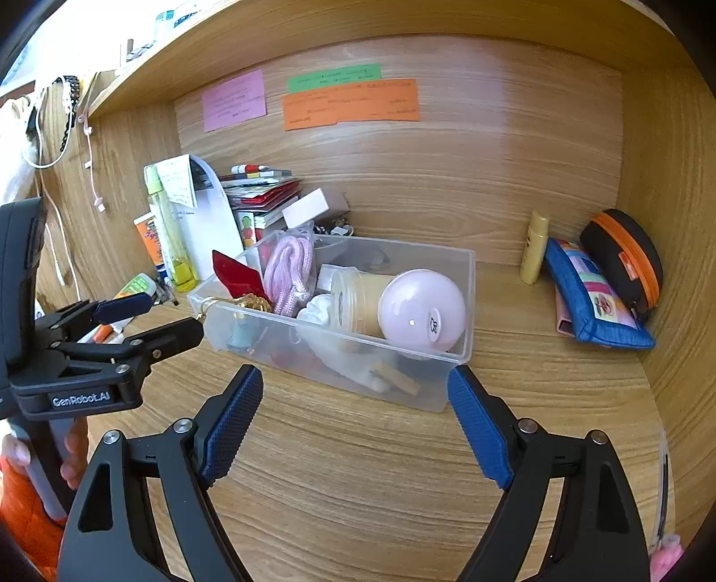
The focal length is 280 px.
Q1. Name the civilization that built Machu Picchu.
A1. Machu Picchu was built by the Inca civilization.

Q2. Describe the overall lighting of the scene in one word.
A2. Bright

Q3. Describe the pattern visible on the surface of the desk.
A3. Wood grain with fine streaks

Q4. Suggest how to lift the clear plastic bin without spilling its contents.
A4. Grip opposite sides and keep level

Q5. Could you estimate how far the spot at (x=569, y=405) is from the camera? Report lengths in cm.
A5. 18.0

